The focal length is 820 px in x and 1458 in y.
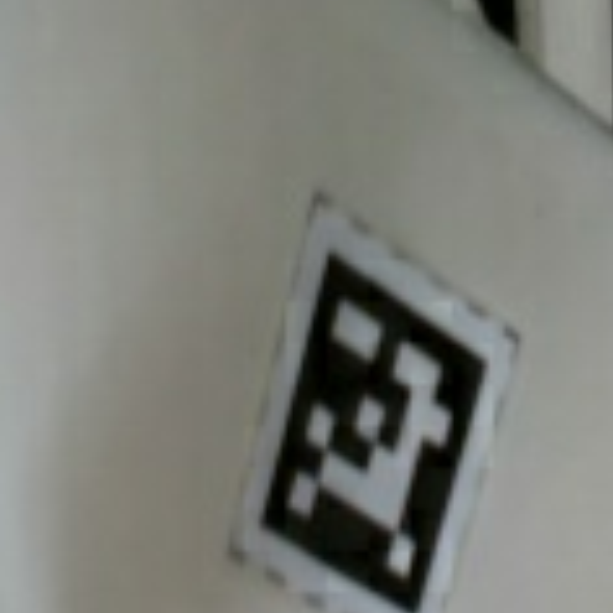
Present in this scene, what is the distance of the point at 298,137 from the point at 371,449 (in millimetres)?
22

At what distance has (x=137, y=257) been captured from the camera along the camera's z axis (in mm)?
87

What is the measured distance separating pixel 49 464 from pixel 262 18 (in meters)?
0.035

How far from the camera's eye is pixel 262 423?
91mm

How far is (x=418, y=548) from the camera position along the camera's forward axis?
0.311 ft

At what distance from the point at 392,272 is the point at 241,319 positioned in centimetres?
1.6

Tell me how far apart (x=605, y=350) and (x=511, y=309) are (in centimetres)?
1.2

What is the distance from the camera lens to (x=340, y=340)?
3.54 inches

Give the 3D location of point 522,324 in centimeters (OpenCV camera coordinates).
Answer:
(2.4, 0.1, 9.1)

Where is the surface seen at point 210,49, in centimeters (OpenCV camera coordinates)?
(-0.9, -1.4, 8.4)

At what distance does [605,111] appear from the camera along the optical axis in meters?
0.227

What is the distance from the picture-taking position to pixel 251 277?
3.48 inches

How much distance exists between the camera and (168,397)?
0.090 metres

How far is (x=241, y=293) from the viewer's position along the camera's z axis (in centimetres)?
8.9

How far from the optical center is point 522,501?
94 mm

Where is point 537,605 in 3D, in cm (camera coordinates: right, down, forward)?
(2.8, 2.0, 9.7)

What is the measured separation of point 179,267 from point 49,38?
0.017 meters
